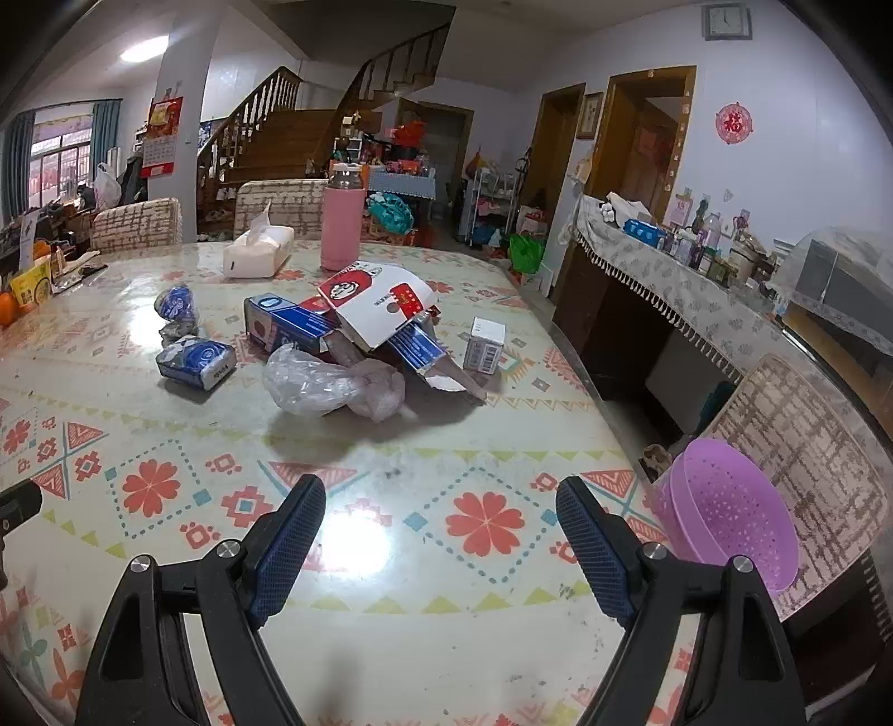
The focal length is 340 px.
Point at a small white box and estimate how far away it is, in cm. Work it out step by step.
Location: (486, 344)
Edges: (477, 372), (491, 320)
Span in the image = √((491 − 477)² + (372 − 320)²) = 54 px
Physical span ≈ 5.6 cm
Depth = focal length × physical span ÷ span in the image = 340 × 5.6 ÷ 54 = 35.3 cm
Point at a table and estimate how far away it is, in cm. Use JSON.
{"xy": [447, 587], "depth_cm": 17.7}
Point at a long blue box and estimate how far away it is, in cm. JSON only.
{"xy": [291, 324], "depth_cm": 28.6}
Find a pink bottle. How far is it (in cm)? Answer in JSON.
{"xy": [342, 227], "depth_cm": 49.8}
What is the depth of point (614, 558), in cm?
7.0
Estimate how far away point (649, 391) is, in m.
1.690
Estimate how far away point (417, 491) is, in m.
0.231
